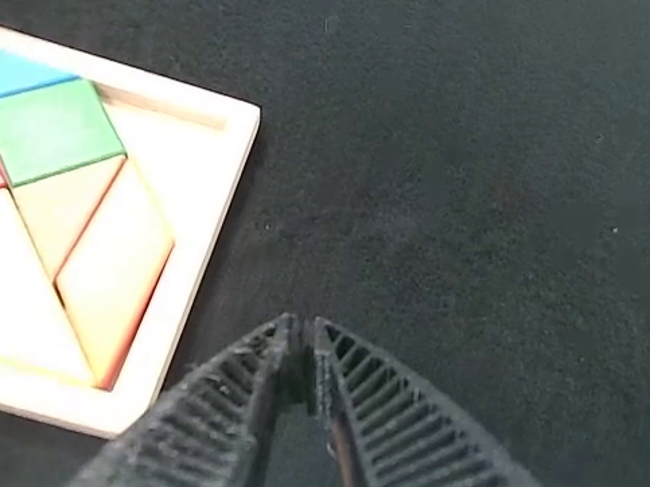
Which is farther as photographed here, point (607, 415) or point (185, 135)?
point (185, 135)

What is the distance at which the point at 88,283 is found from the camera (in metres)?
0.184

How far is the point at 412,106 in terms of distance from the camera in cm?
24.4

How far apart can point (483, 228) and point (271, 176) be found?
0.079 m

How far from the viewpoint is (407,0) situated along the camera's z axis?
11.00 inches

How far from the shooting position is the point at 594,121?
0.834ft

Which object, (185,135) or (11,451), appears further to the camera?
(185,135)

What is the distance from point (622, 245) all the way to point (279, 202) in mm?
129

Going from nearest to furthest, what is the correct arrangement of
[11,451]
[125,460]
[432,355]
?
[125,460]
[11,451]
[432,355]

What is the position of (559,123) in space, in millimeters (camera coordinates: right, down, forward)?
(99, -51, 251)

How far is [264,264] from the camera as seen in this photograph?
0.197 m

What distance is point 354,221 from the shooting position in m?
0.211

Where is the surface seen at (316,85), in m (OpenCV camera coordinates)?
(-0.003, -0.063, 0.243)

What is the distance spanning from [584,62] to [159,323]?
0.220 meters

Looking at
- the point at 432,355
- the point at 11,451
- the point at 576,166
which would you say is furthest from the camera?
the point at 576,166

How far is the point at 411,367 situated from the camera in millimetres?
185

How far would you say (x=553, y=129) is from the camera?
248mm

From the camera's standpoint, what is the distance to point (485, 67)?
0.263 metres

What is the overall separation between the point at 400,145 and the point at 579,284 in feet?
0.274

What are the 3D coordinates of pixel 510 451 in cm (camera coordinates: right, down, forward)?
(5.5, 6.2, 17.6)

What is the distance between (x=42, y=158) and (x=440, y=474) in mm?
169

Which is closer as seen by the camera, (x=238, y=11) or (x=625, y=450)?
(x=625, y=450)

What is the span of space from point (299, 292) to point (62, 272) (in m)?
0.069
